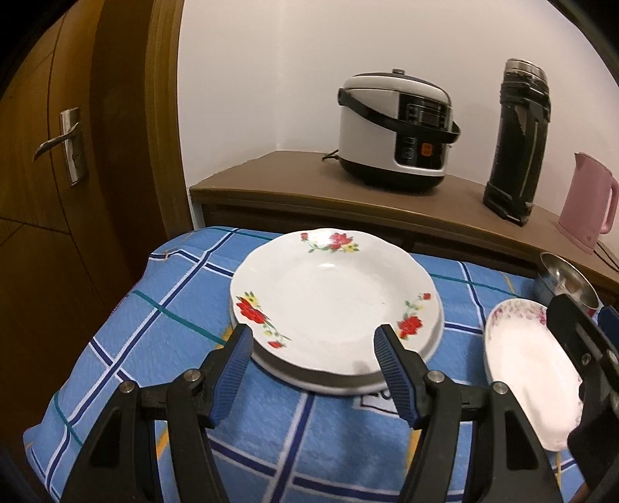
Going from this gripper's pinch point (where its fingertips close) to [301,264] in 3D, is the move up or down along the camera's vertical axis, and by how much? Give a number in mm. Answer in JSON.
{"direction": "up", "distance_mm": 37}

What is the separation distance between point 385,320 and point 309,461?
0.132 metres

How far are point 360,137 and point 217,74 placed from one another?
30.7 cm

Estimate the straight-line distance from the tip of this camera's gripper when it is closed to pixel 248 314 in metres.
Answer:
0.060

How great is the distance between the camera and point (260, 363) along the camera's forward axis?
0.157 meters

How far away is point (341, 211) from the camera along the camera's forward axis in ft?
1.065

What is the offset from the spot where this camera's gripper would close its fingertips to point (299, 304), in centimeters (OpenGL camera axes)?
(-1.1, 0.0, -8.5)

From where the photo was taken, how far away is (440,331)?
18.0 centimetres

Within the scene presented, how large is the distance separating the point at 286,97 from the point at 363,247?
1.948 ft

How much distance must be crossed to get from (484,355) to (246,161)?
587 millimetres

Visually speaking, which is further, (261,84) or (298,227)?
(261,84)

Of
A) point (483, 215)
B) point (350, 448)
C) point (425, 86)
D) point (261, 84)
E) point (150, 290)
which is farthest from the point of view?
point (261, 84)

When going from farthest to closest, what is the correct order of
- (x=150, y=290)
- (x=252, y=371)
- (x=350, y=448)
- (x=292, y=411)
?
1. (x=150, y=290)
2. (x=252, y=371)
3. (x=292, y=411)
4. (x=350, y=448)

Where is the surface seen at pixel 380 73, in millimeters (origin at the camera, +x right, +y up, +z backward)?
(108, 303, -272)

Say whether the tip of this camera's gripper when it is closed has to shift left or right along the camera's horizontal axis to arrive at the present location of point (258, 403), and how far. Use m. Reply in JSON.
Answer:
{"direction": "left", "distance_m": 0.036}

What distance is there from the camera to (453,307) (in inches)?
8.42

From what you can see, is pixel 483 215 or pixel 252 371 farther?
pixel 483 215

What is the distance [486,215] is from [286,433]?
42.8 centimetres

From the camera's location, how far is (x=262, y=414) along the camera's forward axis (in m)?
0.133

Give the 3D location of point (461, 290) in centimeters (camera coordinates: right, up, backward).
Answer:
(17.3, -2.8, -23.5)

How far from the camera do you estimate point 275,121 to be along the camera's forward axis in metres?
0.606

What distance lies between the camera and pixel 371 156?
338 millimetres

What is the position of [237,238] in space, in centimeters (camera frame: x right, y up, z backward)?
(-9.9, 3.7, -30.5)

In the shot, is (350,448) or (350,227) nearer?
(350,448)

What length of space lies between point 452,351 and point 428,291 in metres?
0.059

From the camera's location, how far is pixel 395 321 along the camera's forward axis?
18.9 cm

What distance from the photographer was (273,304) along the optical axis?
7.90 inches
